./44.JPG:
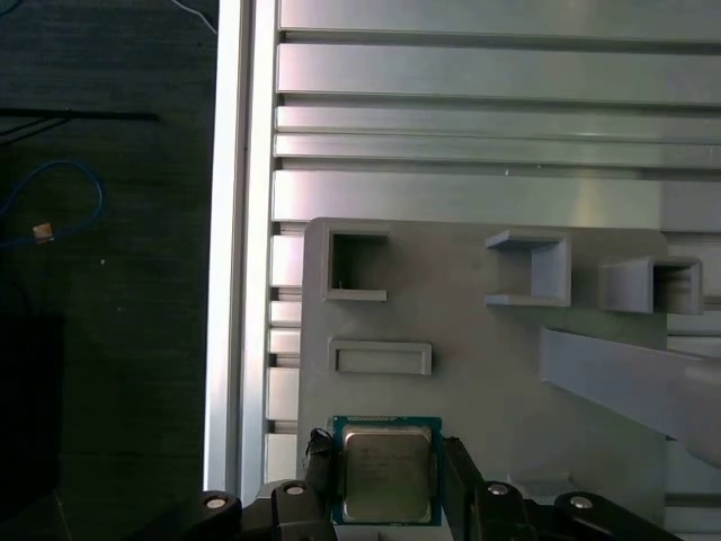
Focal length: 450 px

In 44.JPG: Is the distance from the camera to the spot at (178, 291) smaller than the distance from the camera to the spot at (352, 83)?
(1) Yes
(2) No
(2)
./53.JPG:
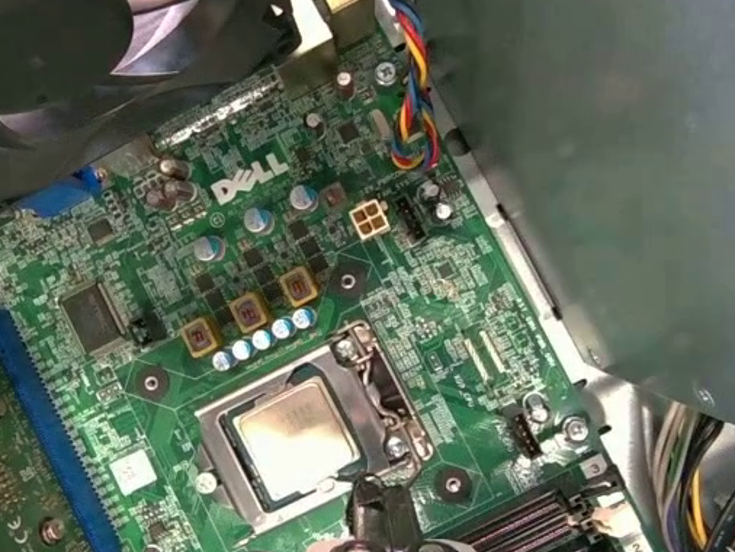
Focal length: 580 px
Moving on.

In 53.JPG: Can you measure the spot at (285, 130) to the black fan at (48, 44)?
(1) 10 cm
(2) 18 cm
(1)
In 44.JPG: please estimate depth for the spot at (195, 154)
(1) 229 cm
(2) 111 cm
(2)
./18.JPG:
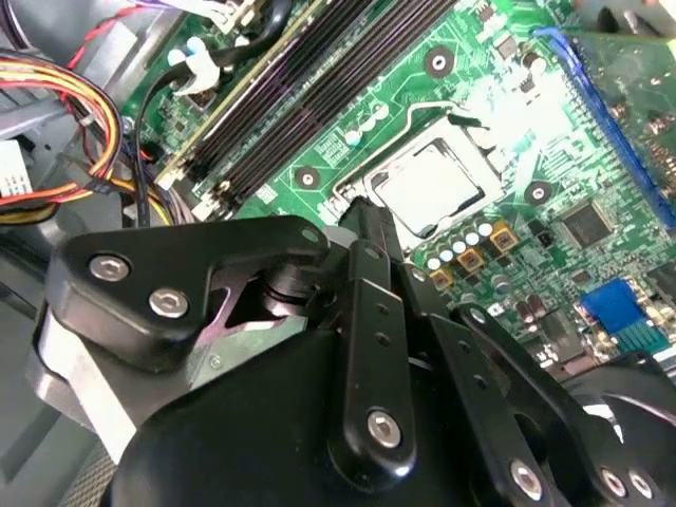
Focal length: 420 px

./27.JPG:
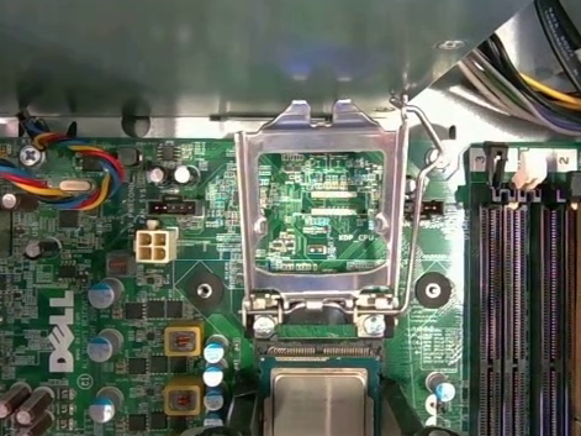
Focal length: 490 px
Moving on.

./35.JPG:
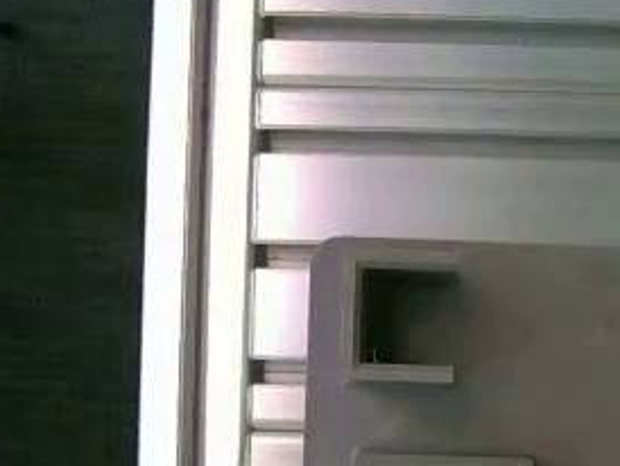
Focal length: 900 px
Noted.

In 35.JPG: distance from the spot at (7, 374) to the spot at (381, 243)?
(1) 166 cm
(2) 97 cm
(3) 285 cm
(2)
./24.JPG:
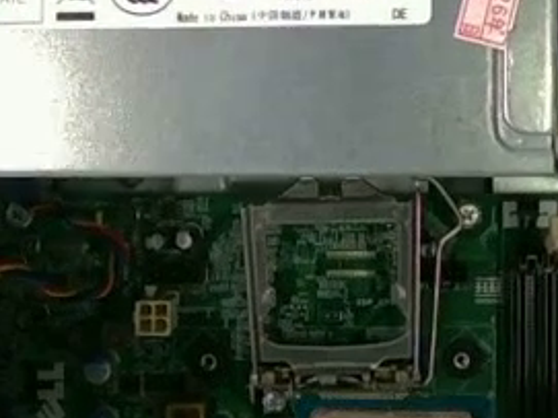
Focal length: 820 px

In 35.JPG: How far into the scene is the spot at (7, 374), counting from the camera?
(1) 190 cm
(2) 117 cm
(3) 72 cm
(2)
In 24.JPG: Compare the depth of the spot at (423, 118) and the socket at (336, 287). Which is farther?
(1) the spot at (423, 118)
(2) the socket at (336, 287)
(2)
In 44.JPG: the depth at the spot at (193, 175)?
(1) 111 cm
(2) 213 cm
(1)
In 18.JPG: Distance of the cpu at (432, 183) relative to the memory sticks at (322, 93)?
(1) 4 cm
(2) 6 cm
(2)
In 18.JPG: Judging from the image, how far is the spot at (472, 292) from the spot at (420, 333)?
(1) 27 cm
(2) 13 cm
(2)
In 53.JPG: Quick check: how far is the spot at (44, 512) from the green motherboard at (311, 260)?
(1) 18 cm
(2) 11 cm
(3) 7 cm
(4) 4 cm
(2)
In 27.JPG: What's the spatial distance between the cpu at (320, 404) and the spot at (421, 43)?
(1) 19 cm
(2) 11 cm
(2)
